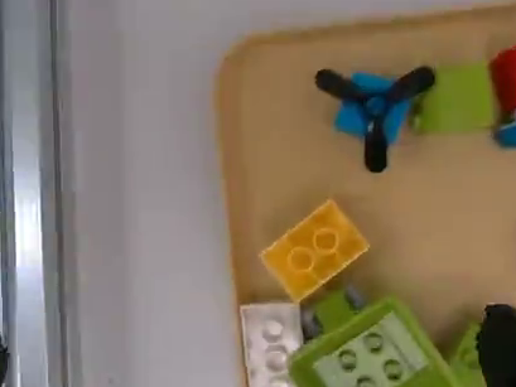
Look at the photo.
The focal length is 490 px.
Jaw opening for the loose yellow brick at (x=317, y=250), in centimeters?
~3.4 centimeters

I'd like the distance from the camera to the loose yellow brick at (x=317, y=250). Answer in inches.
~10.5 inches

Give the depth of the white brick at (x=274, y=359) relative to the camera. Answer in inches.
~10.6 inches

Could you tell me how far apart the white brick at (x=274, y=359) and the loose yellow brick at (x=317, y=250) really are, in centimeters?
~6.6 centimeters

